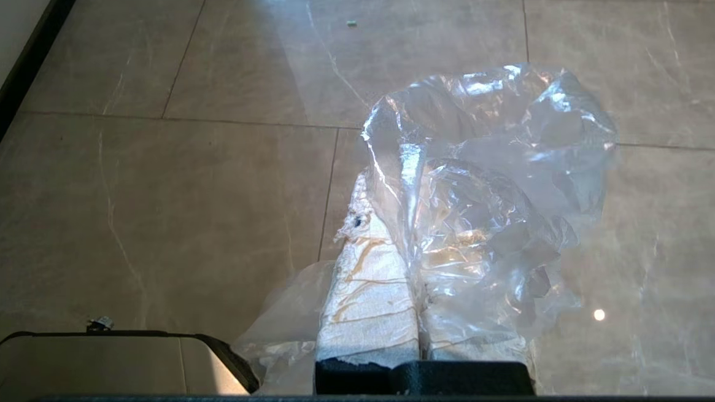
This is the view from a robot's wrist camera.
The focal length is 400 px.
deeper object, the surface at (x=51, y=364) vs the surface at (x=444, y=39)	surface at (x=444, y=39)
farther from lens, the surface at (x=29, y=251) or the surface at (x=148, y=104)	surface at (x=148, y=104)
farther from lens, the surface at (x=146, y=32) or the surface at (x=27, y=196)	surface at (x=146, y=32)
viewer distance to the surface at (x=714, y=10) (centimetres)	90.9
